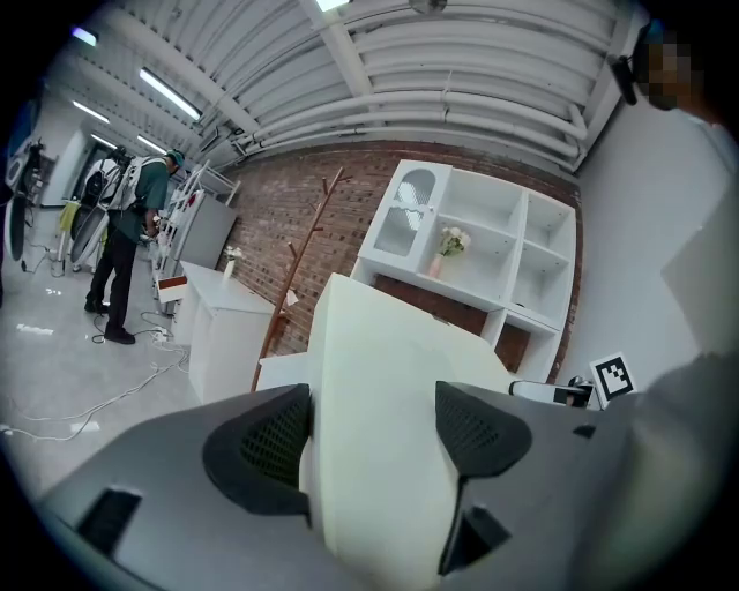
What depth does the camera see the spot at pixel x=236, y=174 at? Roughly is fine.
Roughly 2.31 m from the viewpoint.
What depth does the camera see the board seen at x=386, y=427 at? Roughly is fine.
Roughly 0.07 m from the viewpoint.
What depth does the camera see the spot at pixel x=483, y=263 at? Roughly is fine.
Roughly 0.88 m from the viewpoint.
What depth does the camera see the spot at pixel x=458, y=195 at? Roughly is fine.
Roughly 0.92 m from the viewpoint.
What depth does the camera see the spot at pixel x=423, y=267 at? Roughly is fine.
Roughly 0.79 m from the viewpoint.
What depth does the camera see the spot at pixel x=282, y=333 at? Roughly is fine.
Roughly 1.34 m from the viewpoint.
